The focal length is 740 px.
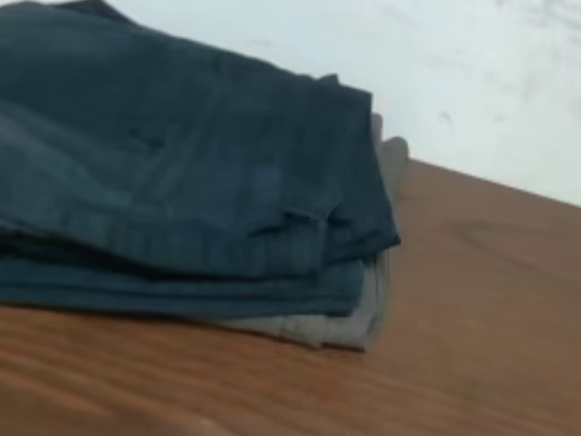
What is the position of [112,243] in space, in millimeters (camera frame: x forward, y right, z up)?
(363, -80, -12)

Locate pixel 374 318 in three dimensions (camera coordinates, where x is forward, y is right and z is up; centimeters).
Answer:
(39.2, 4.6, -5.4)

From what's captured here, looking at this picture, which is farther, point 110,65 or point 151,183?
point 110,65

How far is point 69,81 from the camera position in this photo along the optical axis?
1.502 feet

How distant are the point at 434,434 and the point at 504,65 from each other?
32.1 centimetres

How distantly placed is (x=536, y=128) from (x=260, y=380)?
336 millimetres

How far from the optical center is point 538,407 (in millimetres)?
371

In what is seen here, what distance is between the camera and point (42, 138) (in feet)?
1.36

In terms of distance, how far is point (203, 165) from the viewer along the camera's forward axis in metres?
0.43

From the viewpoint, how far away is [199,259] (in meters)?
0.37

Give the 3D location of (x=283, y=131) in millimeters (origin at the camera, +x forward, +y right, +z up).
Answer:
(469, -2, 53)

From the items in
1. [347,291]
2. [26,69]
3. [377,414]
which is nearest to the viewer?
[377,414]

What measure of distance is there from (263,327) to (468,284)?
5.93 inches

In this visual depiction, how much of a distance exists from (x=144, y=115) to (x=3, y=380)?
182 mm

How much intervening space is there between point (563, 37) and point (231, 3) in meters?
0.25

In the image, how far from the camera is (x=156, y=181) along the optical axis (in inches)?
16.07

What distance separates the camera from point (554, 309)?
45.5 centimetres

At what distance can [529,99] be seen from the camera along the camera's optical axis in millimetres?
562

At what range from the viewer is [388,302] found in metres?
0.43

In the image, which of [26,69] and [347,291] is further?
[26,69]

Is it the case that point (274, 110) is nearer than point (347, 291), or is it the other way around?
point (347, 291)

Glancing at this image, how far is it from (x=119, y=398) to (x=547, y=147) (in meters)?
0.40

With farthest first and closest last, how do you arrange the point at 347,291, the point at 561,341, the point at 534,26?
1. the point at 534,26
2. the point at 561,341
3. the point at 347,291
